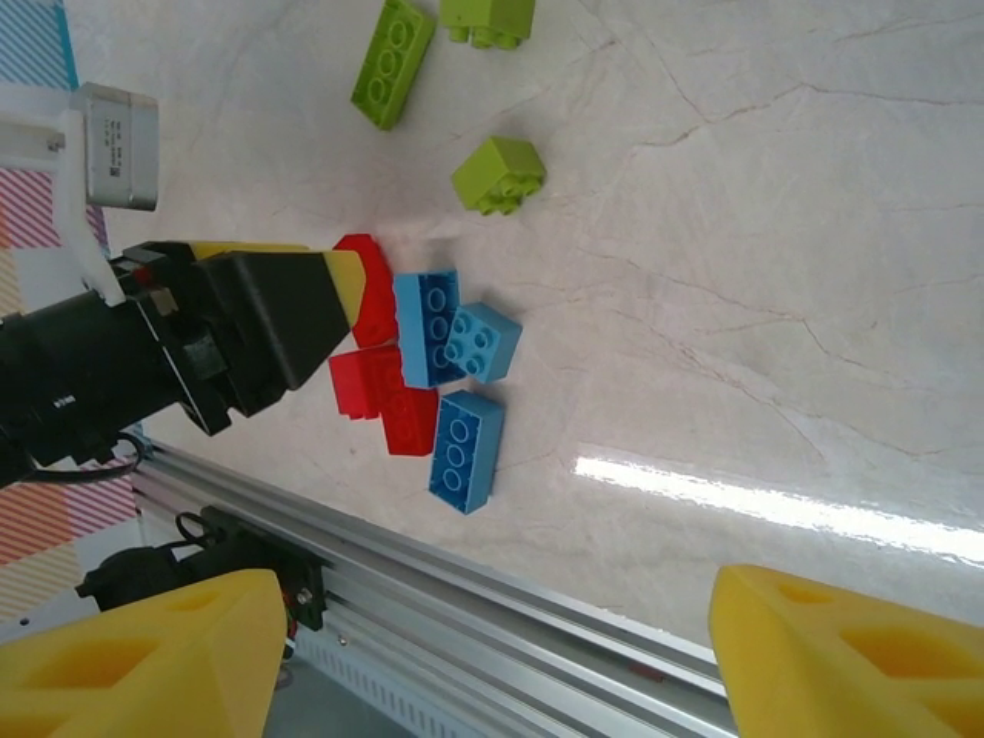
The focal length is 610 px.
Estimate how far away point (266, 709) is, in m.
0.088
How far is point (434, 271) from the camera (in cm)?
35.2
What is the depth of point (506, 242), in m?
0.318
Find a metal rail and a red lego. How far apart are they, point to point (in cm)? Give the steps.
Metal rail: pixel (520, 660), depth ≈ 37.9 cm
Red lego: pixel (374, 329), depth ≈ 36.9 cm
Offset across the image ≈ 22.6 cm
Depth offset = 37.9 - 36.9 = 1.0 cm
Straight-line distance = √(offset across the image² + depth offset²) = √(22.6² + 1.0²) = 22.6 cm
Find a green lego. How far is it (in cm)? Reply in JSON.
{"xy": [405, 29], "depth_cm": 31.7}
